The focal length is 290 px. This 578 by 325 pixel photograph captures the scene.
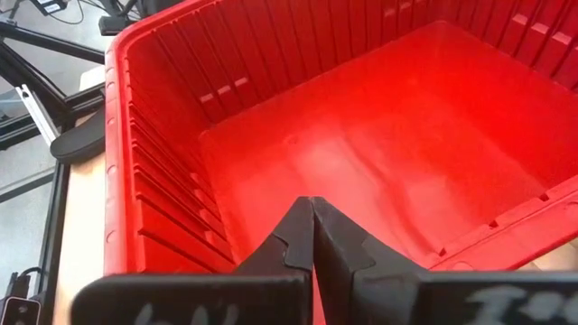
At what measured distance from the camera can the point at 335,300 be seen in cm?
7.4

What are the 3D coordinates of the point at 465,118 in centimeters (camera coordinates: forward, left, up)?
(43.9, -26.6, 6.5)

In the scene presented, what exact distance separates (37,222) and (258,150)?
0.392m

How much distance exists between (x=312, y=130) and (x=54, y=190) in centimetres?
46.9

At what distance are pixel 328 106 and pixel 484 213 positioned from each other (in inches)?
11.00

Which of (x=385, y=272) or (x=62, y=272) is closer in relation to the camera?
(x=385, y=272)

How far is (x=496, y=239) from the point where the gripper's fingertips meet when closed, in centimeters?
10.0

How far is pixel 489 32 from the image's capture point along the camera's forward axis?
0.498 metres

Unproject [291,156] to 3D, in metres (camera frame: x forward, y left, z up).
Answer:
(0.469, -0.005, 0.008)

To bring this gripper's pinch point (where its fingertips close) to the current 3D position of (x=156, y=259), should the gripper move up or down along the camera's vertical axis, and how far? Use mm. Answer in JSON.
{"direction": "down", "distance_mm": 52}

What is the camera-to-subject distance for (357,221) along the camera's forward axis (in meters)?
0.385

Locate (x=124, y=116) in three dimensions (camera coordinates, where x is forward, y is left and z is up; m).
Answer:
(0.292, 0.164, 0.046)

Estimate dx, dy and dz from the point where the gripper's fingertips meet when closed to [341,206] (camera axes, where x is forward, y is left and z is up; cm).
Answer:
(29.3, -6.2, -4.2)

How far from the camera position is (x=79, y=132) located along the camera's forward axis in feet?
1.842

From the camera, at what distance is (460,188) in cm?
38.0

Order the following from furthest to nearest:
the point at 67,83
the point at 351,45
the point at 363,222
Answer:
the point at 67,83 > the point at 351,45 > the point at 363,222

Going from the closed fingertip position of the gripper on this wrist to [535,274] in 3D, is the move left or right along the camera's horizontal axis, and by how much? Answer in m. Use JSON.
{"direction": "right", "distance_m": 0.020}

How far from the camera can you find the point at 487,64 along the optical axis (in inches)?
19.20

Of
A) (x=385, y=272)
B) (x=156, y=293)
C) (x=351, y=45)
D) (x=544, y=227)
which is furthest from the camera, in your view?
(x=351, y=45)

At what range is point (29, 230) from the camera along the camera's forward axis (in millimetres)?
484

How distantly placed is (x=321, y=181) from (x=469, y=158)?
8.08 inches

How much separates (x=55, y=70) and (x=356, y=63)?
65.1 cm

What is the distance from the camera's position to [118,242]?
0.199m

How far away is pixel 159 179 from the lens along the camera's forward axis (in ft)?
0.944

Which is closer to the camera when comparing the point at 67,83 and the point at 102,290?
the point at 102,290

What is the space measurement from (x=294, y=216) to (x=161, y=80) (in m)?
0.412

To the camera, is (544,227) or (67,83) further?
(67,83)
